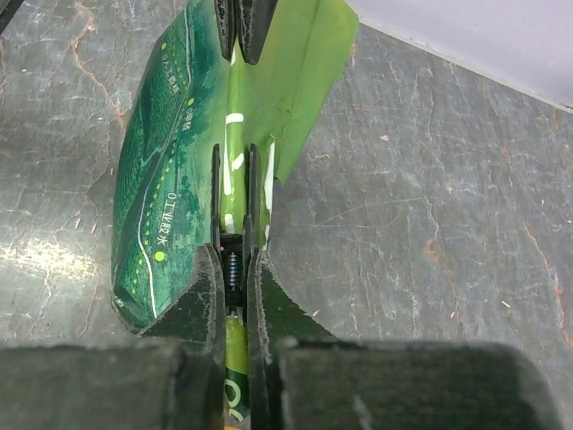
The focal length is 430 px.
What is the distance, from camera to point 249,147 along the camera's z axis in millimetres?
171

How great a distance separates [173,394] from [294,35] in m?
0.194

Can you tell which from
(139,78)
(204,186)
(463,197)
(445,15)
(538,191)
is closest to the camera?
(204,186)

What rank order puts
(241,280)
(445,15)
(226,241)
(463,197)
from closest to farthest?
(241,280) → (226,241) → (463,197) → (445,15)

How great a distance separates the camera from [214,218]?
15.6cm

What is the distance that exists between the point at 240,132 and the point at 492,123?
0.454m

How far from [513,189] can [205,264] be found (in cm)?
46.5

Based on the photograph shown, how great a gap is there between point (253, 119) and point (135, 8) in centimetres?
31.8

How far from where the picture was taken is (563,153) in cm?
55.3

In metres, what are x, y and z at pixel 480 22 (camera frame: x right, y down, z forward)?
(0.245, -0.245, 0.567)

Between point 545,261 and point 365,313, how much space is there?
0.227 m

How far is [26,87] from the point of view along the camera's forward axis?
0.343 m

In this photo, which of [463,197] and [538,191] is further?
[538,191]

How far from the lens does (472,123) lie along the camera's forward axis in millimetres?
517

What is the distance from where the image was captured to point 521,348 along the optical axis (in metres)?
0.425

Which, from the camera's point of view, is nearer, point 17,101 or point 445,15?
point 17,101

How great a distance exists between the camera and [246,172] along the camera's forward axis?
0.165 metres

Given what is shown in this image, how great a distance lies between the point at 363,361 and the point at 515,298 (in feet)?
1.540

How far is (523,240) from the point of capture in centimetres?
47.7

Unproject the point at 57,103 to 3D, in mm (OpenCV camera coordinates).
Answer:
(-196, -95, 348)

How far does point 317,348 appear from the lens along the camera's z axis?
0.035m

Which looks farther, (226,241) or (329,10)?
(329,10)

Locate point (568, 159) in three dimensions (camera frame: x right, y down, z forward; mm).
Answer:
(339, -67, 552)
